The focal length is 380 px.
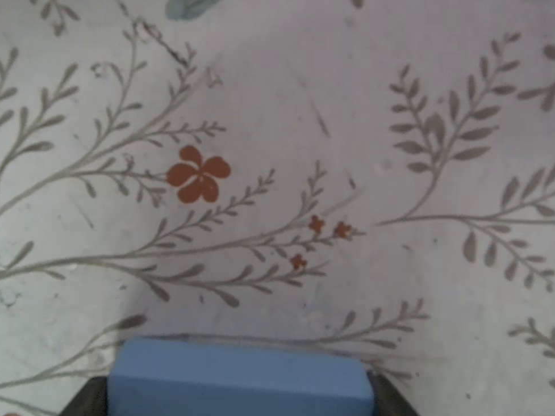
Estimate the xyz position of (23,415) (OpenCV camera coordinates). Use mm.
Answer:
(-71, 53, 102)

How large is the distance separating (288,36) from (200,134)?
3.0 cm

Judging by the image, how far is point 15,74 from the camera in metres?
0.083

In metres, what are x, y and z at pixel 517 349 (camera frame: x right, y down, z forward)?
(0.061, 0.034, 0.107)

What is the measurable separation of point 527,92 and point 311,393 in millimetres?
81

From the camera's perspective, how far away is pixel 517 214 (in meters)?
0.099

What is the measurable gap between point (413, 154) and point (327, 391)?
55 millimetres

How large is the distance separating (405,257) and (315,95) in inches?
1.73

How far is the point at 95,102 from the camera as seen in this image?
8.6 centimetres

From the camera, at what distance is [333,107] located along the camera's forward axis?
0.091m

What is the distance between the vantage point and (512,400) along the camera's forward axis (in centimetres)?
11.0

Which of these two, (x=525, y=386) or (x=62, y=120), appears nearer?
(x=62, y=120)

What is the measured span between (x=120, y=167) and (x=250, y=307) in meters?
0.047

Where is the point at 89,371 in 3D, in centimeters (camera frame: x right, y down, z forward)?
(-5.1, 4.1, 10.0)

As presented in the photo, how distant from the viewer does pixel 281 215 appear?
95 millimetres

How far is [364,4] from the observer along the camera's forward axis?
0.283ft

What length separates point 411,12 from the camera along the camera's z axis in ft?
0.287

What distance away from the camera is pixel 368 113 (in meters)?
0.091

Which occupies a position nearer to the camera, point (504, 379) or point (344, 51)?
point (344, 51)

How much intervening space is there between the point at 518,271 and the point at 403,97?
5.1 cm
